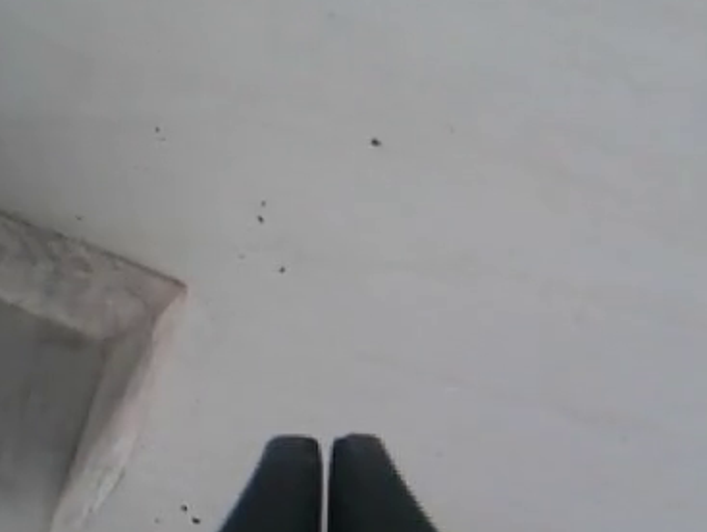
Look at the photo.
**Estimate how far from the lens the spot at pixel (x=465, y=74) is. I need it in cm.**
15.5 cm

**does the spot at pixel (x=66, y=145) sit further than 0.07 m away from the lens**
Yes

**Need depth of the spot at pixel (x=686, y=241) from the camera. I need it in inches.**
6.1 in

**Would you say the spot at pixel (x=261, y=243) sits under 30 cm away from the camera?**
Yes

